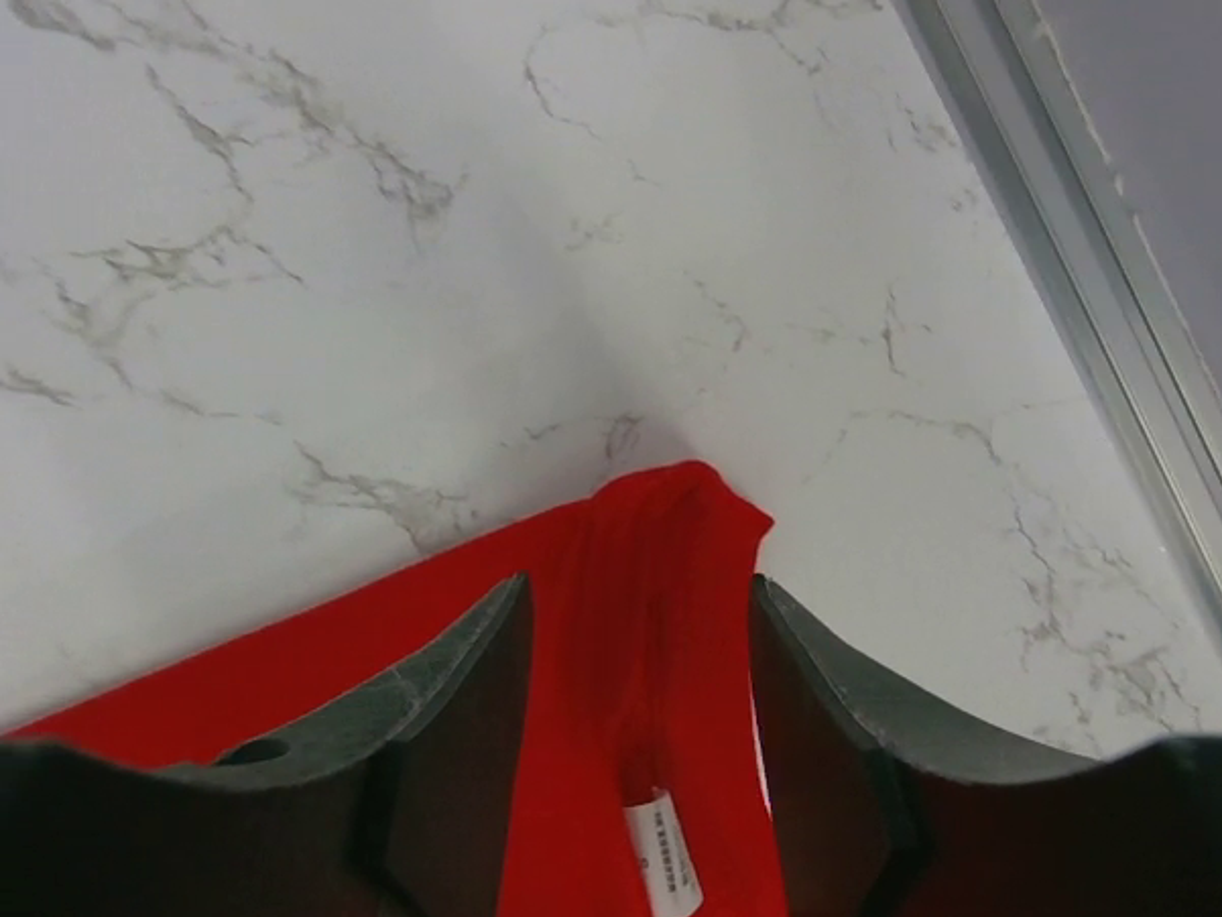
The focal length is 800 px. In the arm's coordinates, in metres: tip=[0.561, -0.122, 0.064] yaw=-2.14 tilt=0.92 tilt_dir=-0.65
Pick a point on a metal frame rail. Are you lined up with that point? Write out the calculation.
Metal frame rail: pixel (1098, 267)
Spot straight below the gripper: (622, 587)
Error right in the image ≈ 0.131 m
Error up in the image ≈ 0.084 m
Image right, in the arm's axes = (cos(yaw), sin(yaw)) = (cos(-2.14), sin(-2.14)) = (-0.539, -0.842)
Image up, in the arm's axes = (-sin(yaw), cos(yaw)) = (0.842, -0.539)
Move = error right × image right + error up × image up = 0.131 × (-0.539, -0.842) + 0.084 × (0.842, -0.539) = (0.000, -0.156) m
Goal = tip + move = (0.561, -0.122) + (0.000, -0.156) = (0.561, -0.278) m
Distance to move = √(0.000² + (-0.156)²) = 0.156 m
Lined up (within 0.02 m)? 0.156 ≥ 0.02, so no
